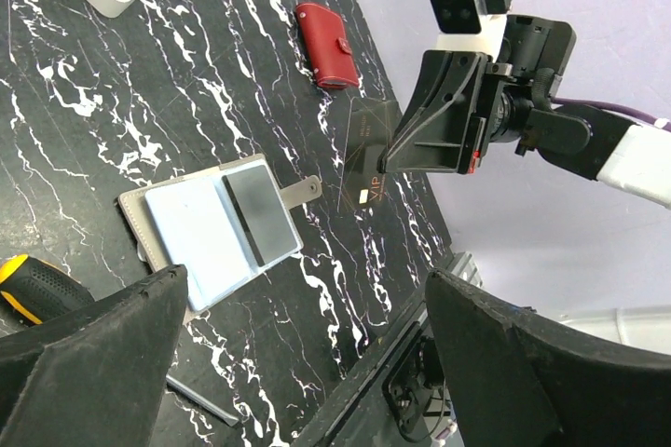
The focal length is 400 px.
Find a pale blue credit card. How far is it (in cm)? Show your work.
Position in the image: (195, 228)
Edges: (178, 183), (228, 294)
Apparent size = √((228 − 178)² + (294 − 183)²) = 122 px
True size ≈ 9.4 cm
Depth = focal length × true size ÷ apparent size = 400 × 9.4 ÷ 122 = 30.8 cm
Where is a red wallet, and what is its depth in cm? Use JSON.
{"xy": [326, 47], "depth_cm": 51.0}
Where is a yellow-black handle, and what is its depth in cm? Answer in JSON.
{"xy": [35, 288], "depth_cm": 21.2}
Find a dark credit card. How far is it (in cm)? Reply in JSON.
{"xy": [365, 154], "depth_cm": 30.5}
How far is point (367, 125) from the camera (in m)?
0.30
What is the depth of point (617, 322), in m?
0.39
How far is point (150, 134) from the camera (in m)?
0.32
